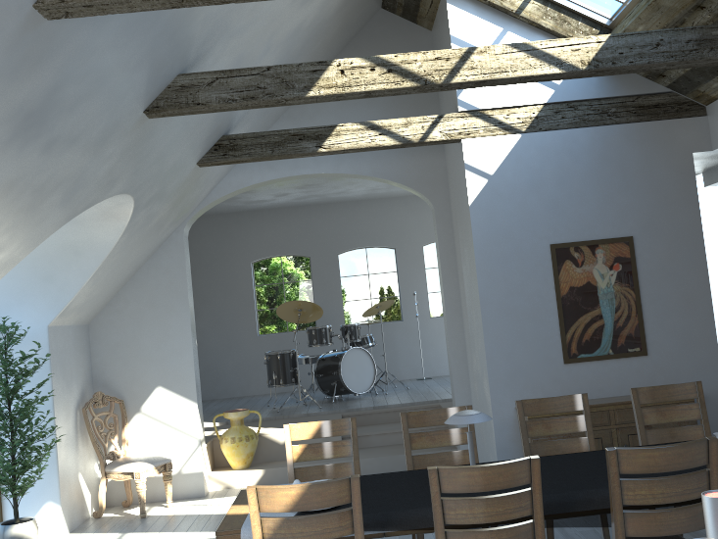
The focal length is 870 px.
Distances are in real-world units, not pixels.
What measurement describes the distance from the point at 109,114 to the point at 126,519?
429 cm

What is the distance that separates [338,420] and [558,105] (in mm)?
3733

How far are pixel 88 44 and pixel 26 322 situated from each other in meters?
3.95

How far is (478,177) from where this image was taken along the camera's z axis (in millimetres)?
7623

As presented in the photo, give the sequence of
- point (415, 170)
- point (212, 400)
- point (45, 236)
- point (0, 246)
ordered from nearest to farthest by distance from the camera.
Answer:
point (0, 246) < point (45, 236) < point (415, 170) < point (212, 400)

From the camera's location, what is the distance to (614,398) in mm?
7429

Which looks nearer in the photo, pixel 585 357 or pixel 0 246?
pixel 0 246

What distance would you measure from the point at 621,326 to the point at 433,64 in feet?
10.5

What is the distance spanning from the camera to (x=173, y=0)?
3.76 m

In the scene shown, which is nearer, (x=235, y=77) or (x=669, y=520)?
(x=669, y=520)

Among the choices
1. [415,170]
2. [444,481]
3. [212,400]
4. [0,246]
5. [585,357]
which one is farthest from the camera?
[212,400]

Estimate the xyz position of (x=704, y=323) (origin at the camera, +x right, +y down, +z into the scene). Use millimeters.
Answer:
(3026, 474, 7585)

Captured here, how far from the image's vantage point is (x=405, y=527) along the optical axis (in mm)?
3986

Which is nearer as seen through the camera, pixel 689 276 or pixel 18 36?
pixel 18 36

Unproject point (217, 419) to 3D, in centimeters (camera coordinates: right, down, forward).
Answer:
(-175, 186, 1085)

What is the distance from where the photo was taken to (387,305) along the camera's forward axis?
12.3m

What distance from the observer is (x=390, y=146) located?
7.69m

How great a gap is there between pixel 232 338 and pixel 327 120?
19.4 feet

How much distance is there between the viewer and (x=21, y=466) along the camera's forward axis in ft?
22.8

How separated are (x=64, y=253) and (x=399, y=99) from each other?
3665 millimetres

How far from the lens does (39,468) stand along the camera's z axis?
708 centimetres

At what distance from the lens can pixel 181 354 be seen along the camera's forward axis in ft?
28.8

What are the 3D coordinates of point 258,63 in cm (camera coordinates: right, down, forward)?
(-81, -165, 690)
